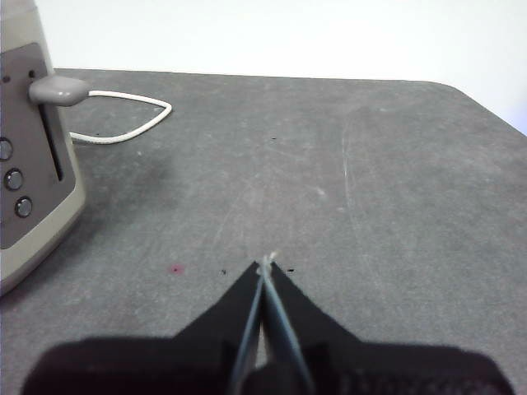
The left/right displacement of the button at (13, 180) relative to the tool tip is 6.3 in to the left.
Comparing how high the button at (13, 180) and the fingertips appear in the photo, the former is higher.
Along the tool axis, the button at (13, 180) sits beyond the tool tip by 4.1 in.
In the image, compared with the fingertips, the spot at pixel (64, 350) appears lower.
